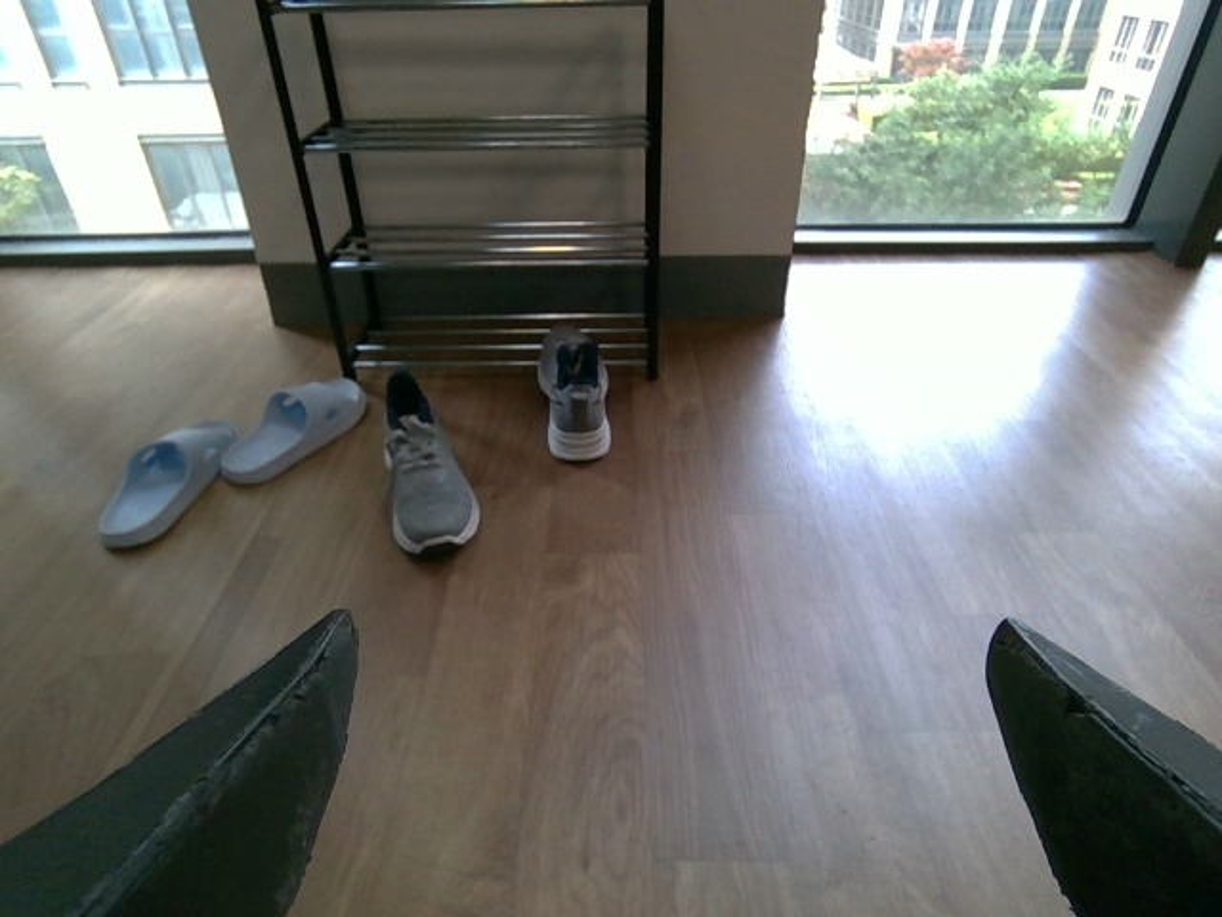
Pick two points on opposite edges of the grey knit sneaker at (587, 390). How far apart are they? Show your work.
Physical size: about 8.7 cm
Edge pixels: (548, 397), (609, 387)
Size in the image = sqrt((609 - 548)^2 + (397 - 387)^2) = 62 px
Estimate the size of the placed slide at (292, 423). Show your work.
Physical size: about 23.3 cm
Edge pixels: (221, 469), (355, 384)
Size in the image = sqrt((355 - 221)^2 + (469 - 384)^2) = 159 px
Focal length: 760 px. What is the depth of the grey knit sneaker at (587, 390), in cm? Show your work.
Distance from the camera = focal length * physical size / size in the image = 760 * 8.7 / 62 = 106.6 cm
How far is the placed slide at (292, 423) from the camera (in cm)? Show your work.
Distance from the camera = focal length * physical size / size in the image = 760 * 23.3 / 159 = 111.4 cm
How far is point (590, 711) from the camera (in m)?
0.73
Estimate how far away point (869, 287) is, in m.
1.55
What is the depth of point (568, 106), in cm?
124.7
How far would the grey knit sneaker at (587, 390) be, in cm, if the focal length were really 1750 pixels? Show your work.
Distance from the camera = focal length * physical size / size in the image = 1750 * 8.7 / 62 = 245.6 cm
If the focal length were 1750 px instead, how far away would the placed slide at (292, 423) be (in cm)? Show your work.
Distance from the camera = focal length * physical size / size in the image = 1750 * 23.3 / 159 = 256.4 cm
